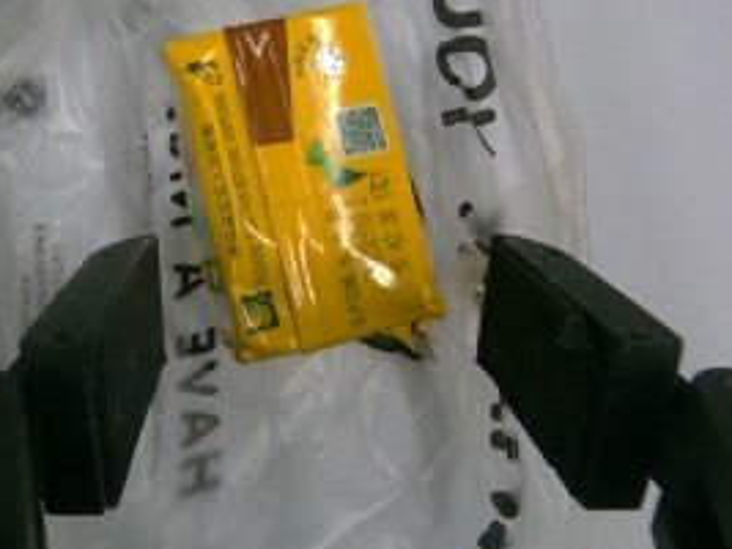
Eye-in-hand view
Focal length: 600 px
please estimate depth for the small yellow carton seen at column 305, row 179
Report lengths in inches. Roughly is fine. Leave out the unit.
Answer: 4
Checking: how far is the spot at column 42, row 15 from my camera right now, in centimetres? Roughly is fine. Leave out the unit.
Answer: 19
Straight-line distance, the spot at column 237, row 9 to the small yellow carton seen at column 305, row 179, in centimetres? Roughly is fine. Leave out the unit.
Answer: 13
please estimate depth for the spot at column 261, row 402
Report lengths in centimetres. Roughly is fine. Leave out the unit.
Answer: 20
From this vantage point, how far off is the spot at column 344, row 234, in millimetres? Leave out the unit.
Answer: 109
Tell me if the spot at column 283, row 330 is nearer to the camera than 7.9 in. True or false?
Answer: True.
